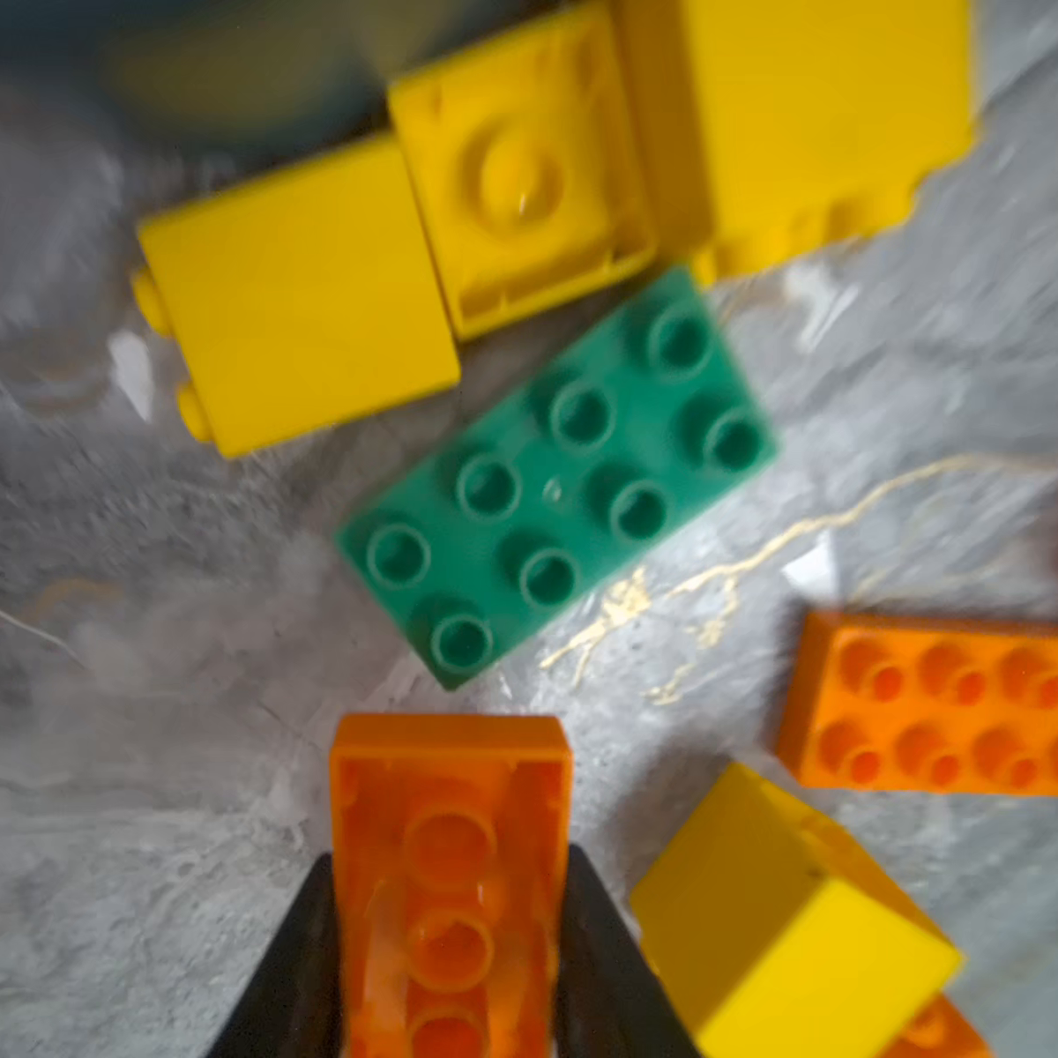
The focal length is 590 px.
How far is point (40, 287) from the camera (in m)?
0.10
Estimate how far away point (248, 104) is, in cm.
9.2
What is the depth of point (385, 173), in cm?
8.2
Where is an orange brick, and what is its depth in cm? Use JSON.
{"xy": [965, 707], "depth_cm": 11.0}
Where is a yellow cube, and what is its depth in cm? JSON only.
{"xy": [289, 284], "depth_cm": 8.5}
